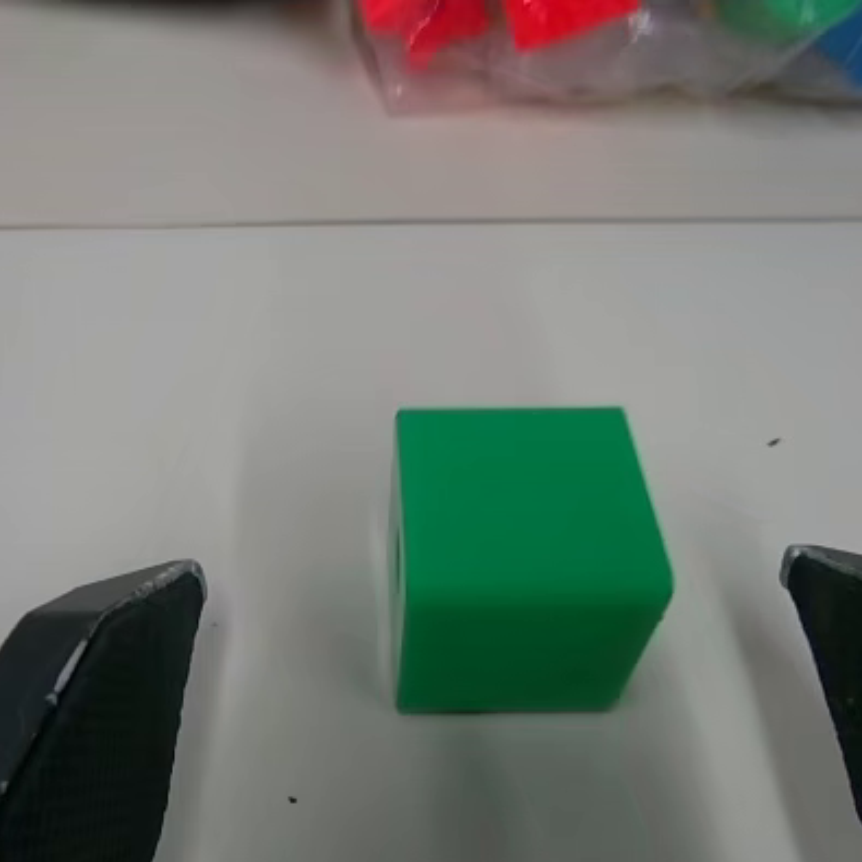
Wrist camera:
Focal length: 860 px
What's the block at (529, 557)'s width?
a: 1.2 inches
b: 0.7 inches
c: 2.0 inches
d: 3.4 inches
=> a
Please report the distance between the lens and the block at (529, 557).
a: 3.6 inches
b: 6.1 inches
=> a
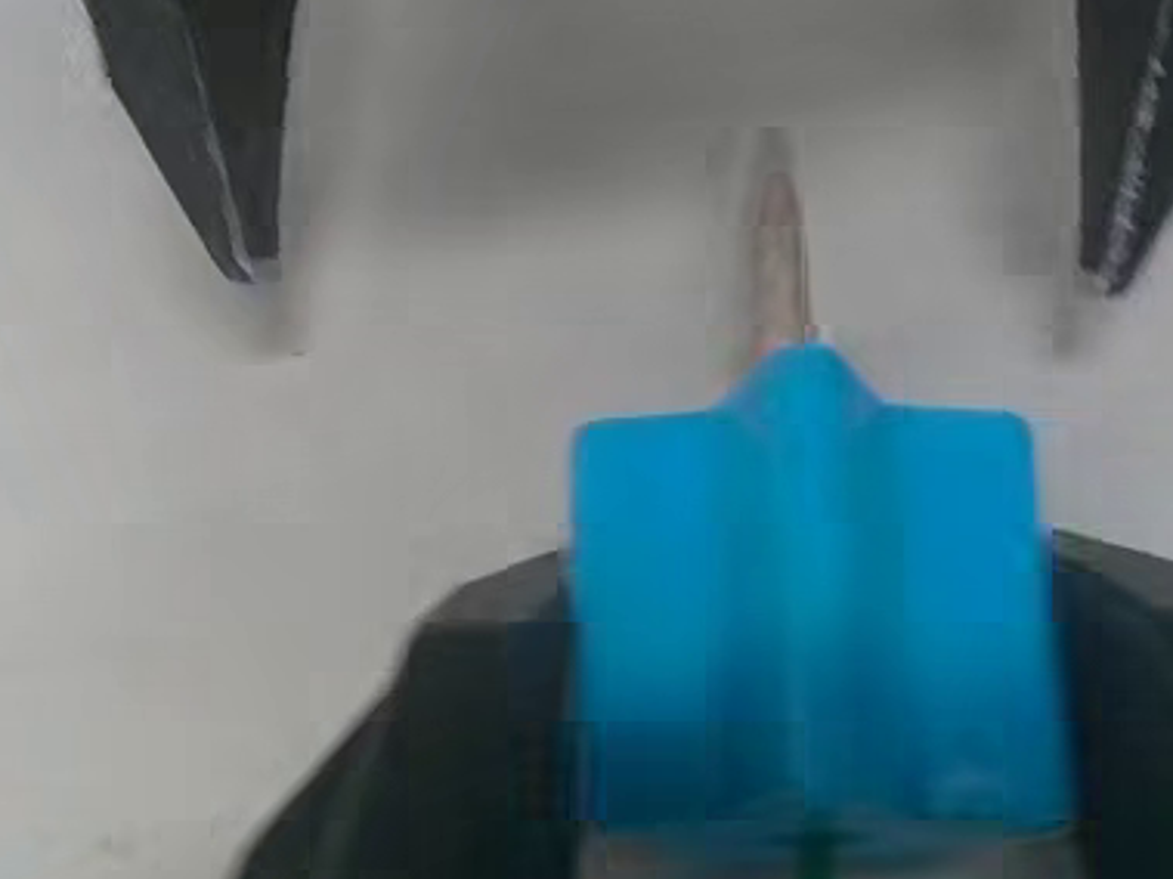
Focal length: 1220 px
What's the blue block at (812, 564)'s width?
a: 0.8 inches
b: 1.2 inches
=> b
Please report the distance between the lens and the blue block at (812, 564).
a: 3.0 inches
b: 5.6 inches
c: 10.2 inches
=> a
